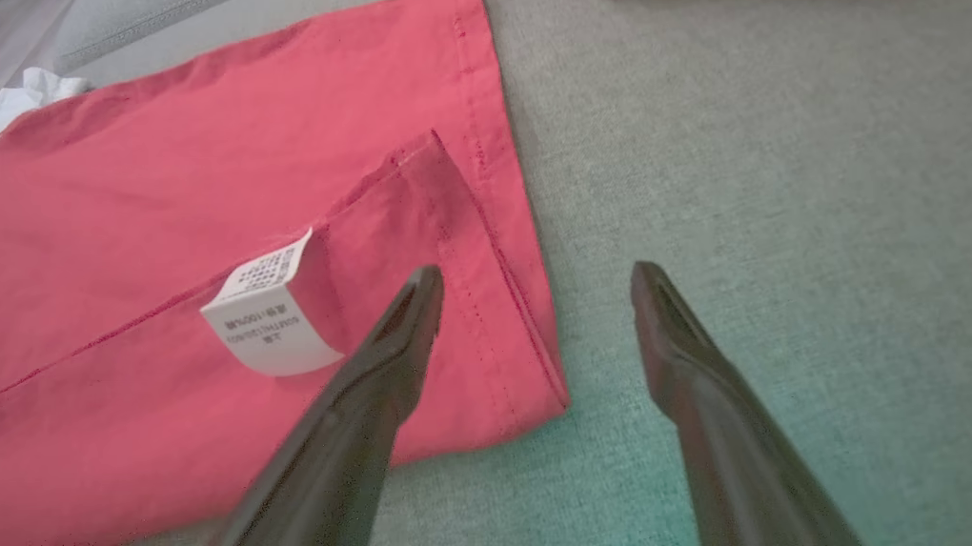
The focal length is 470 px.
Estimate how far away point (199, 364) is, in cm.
15.1
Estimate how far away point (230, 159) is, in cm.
20.8
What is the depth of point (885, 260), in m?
0.14
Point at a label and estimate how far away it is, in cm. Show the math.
Position in the image: (267, 318)
Opposite edges: (254, 259), (282, 376)
Size in the image = √((282 − 254)² + (376 − 259)²) = 120 px
Physical size ≈ 3.6 cm
Distance = focal length × physical size ÷ size in the image = 470 × 3.6 ÷ 120 = 14.1 cm
